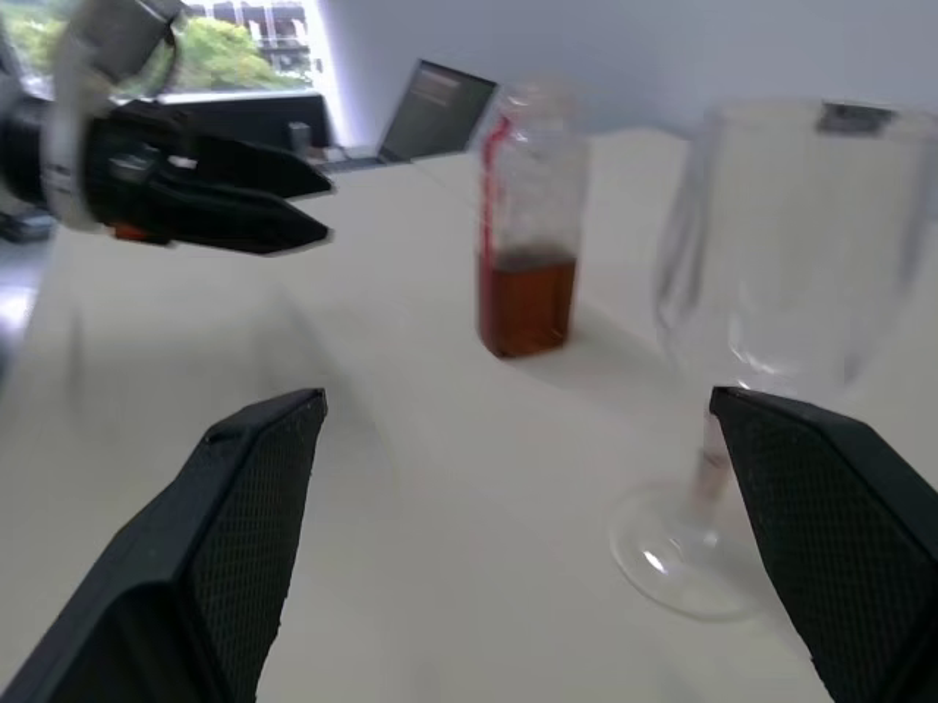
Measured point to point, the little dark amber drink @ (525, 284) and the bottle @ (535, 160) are 7.2cm apart.
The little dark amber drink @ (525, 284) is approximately 6.0cm in width.
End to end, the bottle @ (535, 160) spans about 15.9cm.
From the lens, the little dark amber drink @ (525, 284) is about 34.7cm away.
